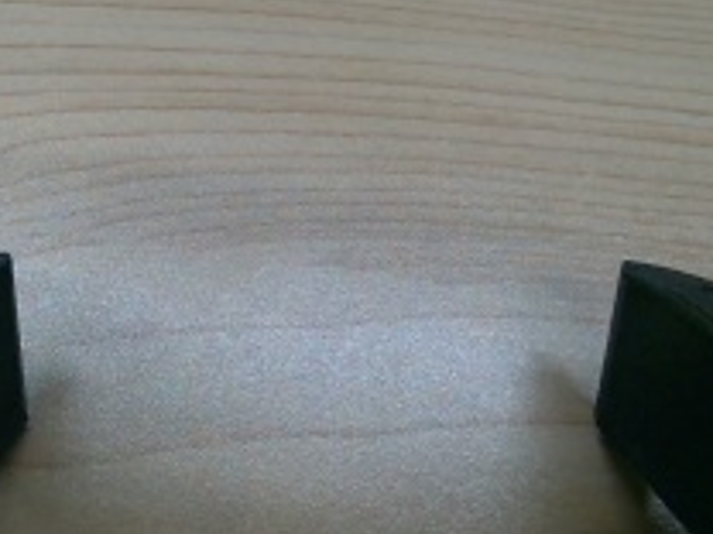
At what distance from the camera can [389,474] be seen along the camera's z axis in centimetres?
10.0

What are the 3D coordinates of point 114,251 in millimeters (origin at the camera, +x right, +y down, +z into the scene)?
(-37, -2, 109)

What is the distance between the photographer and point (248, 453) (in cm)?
9.8

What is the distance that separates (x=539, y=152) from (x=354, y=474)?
0.062 metres

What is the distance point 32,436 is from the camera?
0.311 ft

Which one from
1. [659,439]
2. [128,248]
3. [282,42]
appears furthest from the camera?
[282,42]

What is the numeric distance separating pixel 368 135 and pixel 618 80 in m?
0.047

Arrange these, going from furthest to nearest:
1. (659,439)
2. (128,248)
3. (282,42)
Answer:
1. (282,42)
2. (128,248)
3. (659,439)

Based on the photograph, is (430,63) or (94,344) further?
(430,63)

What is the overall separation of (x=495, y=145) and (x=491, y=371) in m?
0.040

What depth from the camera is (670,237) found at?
12.3 centimetres

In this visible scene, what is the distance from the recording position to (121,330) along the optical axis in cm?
10.3

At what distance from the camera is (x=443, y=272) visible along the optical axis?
0.377 ft

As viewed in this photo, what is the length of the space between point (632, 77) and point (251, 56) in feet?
0.220

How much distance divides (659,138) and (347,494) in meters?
0.080

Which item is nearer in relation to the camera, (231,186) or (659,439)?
(659,439)

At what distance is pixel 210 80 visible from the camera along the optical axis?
0.415 ft

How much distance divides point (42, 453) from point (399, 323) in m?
0.052

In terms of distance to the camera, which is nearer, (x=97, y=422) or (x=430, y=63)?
(x=97, y=422)

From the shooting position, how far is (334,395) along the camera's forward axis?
0.340 feet

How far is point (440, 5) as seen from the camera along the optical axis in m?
0.141

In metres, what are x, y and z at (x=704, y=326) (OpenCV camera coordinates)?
(0.033, 0.006, 0.077)

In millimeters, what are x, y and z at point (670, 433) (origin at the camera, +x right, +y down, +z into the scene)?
(32, 17, 82)
